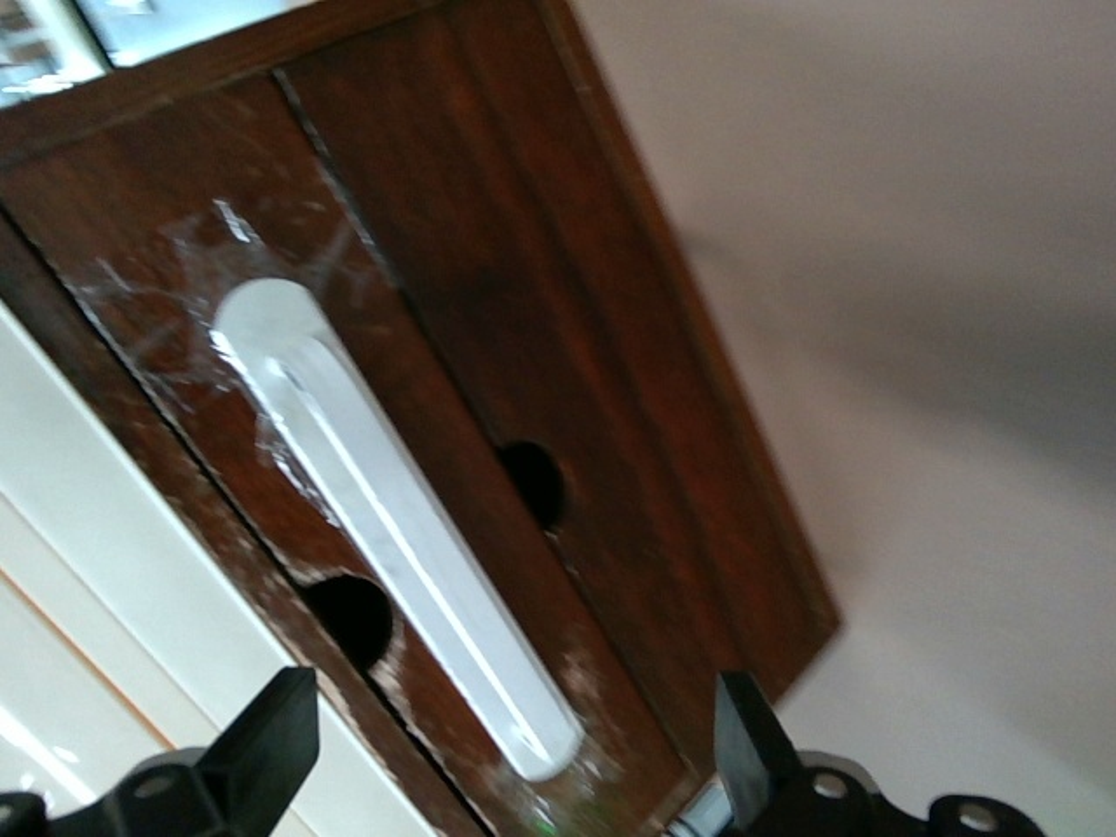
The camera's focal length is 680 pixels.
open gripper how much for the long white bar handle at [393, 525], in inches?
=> Best guess: 1.2 inches.
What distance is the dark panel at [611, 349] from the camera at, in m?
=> Somewhere near 0.287 metres.
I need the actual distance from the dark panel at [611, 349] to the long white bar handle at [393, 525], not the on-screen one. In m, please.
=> Roughly 0.117 metres in a straight line.
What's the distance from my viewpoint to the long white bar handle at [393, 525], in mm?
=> Close to 230 millimetres.
